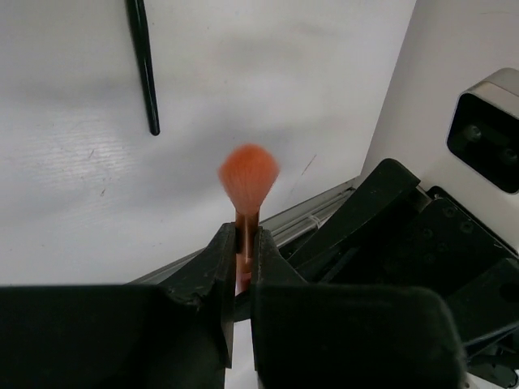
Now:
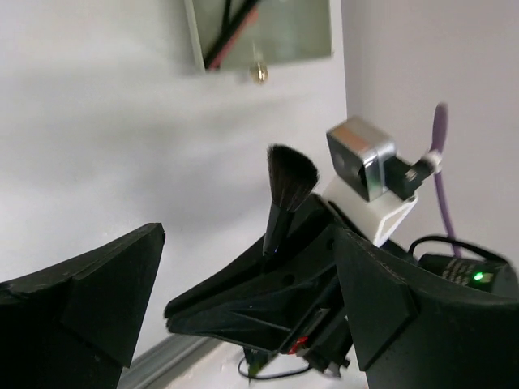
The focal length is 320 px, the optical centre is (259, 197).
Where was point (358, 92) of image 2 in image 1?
[410, 52]
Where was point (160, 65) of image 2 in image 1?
out of view
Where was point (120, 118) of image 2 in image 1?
out of view
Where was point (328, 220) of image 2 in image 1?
moved
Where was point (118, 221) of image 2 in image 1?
[182, 99]
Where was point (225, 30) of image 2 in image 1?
out of view
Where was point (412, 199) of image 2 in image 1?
moved
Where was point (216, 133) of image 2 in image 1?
[300, 34]
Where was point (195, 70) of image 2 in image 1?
out of view
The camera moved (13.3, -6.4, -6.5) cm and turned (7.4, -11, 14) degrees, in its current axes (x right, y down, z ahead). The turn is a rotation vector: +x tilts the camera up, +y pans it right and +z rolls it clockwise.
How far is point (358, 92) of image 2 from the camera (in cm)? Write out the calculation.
Same point in image 1: (410, 52)
Lens distortion: small
Corrected for the turn = (410, 52) rotated by (-7.4, 11, -14) degrees = (442, 47)
Parallax in x = 442 - 358 = 84 px
Pixels from centre = 442 - 259 = 183 px
Depth = (focal length · move right - pixels from centre · move ahead) / parallax = (320 · 13.3 - 183 · (-6.5)) / 84 = (4256 - (-1189.5)) / 84 = 5445.5 / 84 = 64.8 cm
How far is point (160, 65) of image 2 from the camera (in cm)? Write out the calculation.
Same point in image 1: out of view, so can't triangulate
Depth ≈ 36.2 cm
